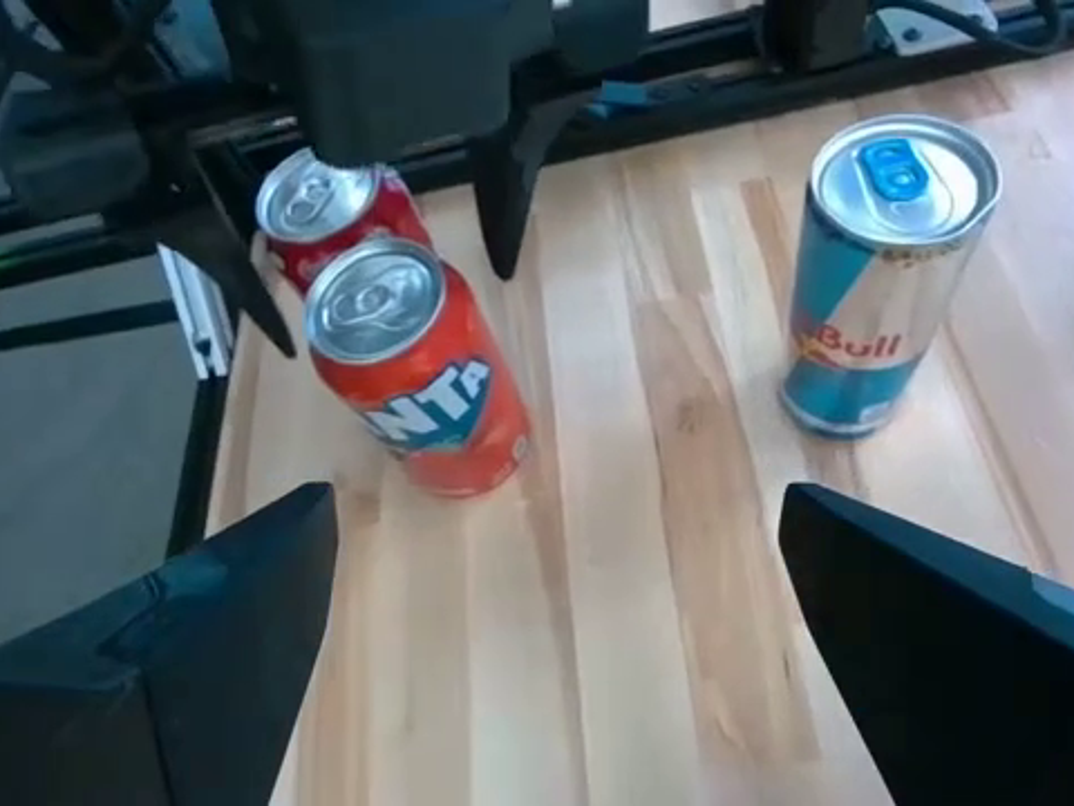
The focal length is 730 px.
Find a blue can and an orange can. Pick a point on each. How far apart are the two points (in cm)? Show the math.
Blue can: at (882, 280), depth: about 22.2 cm
Orange can: at (412, 368), depth: about 25.2 cm
Difference in the image plane: about 15.0 cm
Depth difference = 25.2 - 22.2 = 3.0 cm
Total distance = sqrt(difference in the image plane^2 + depth difference^2) = sqrt(15.0^2 + 3.0^2) = 15.3 cm
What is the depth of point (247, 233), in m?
0.46
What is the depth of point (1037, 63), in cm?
39.0
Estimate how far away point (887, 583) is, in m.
0.08
